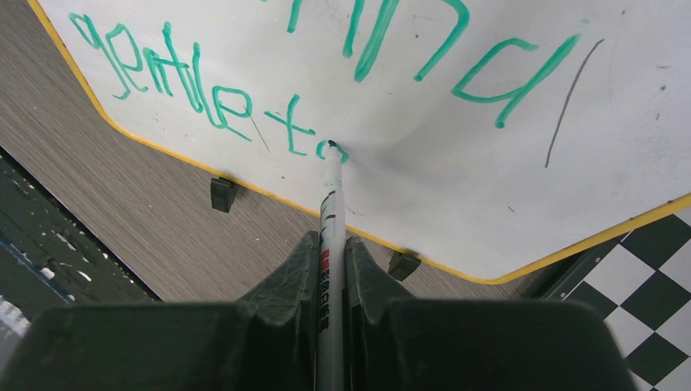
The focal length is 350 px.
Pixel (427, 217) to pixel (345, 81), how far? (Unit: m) Approximately 0.097 m.
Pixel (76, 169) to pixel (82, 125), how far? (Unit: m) Approximately 0.037 m.
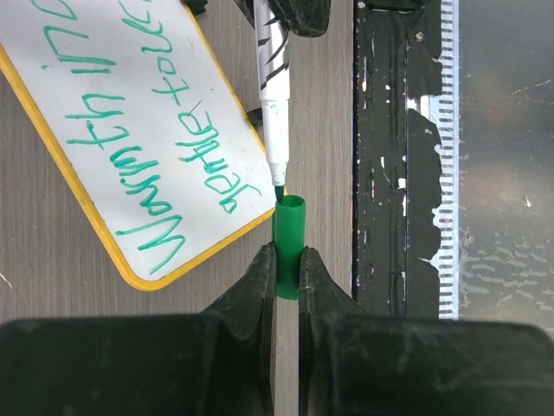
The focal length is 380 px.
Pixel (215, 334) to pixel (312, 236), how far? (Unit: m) Approximately 0.399 m.
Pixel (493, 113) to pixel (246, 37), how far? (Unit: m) Approximately 0.313 m.
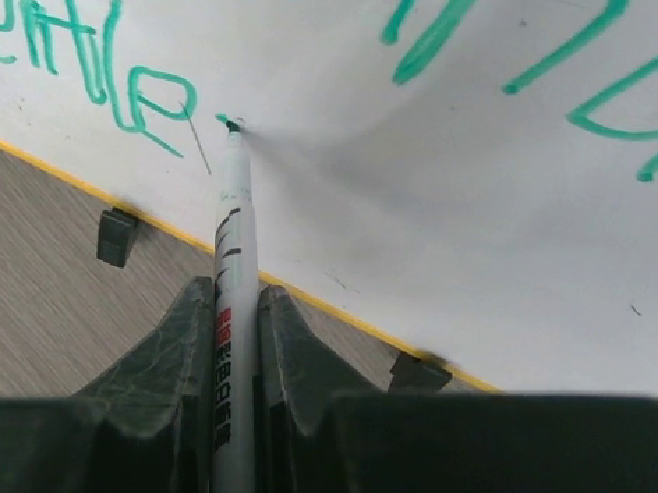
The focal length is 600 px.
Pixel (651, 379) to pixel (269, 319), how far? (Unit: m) Approximately 0.149 m.
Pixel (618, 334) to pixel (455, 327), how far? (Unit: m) Approximately 0.053 m.
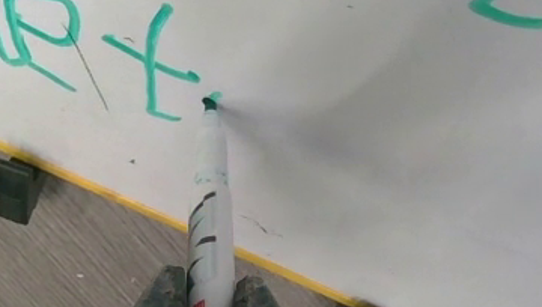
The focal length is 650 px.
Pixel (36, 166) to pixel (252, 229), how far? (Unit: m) Approximately 0.088 m.
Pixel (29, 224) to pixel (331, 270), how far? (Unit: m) Approximately 0.134 m.
